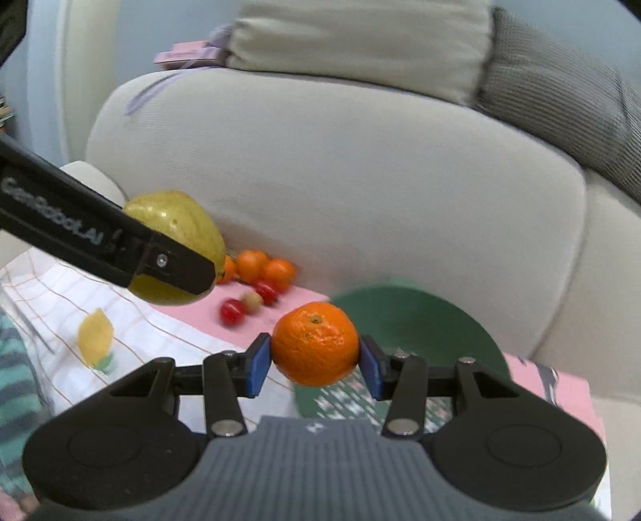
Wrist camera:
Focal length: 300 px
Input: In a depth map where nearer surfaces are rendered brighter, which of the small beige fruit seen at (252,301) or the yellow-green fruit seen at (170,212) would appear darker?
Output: the small beige fruit
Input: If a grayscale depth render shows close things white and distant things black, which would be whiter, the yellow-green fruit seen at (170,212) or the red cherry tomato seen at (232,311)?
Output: the yellow-green fruit
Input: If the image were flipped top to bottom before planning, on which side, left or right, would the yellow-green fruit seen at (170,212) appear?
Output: left
